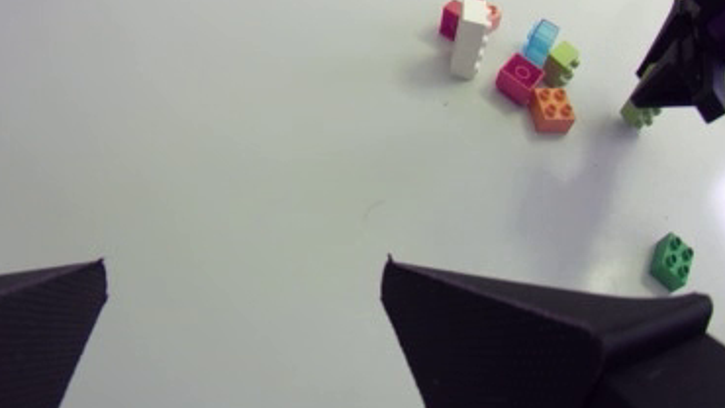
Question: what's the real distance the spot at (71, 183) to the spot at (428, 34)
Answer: 34.1 cm.

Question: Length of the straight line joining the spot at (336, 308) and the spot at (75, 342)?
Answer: 20.5 cm.

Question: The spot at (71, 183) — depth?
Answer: 30.5 cm.

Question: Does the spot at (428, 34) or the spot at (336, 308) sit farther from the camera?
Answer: The spot at (428, 34).

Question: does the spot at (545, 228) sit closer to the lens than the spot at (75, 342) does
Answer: No.

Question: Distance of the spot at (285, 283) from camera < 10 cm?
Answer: No.

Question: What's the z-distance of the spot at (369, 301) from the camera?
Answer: 28.3 cm.

